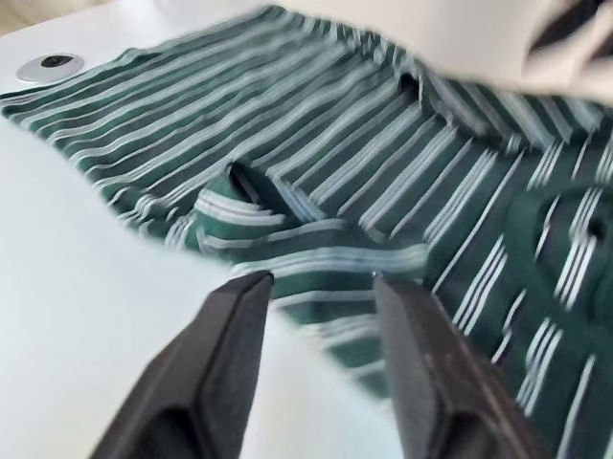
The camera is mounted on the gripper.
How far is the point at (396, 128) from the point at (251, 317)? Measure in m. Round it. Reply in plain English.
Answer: The real-world distance between the point at (396, 128) and the point at (251, 317) is approximately 0.22 metres.
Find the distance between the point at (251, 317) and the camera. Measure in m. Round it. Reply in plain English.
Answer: The point at (251, 317) sits 0.08 metres from the camera.
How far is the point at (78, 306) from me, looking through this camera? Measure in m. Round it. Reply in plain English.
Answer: Along the camera's viewing axis, the point at (78, 306) is 0.15 metres out.
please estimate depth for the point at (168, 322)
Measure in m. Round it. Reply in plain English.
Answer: The point at (168, 322) sits 0.15 metres from the camera.
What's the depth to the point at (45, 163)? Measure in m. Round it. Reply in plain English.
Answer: From the lens, the point at (45, 163) is about 0.21 metres away.
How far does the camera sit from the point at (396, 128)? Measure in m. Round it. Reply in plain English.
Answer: Relative to the camera, the point at (396, 128) sits at a depth of 0.24 metres.
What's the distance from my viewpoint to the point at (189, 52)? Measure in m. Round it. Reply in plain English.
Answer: The point at (189, 52) is at a depth of 0.30 metres.
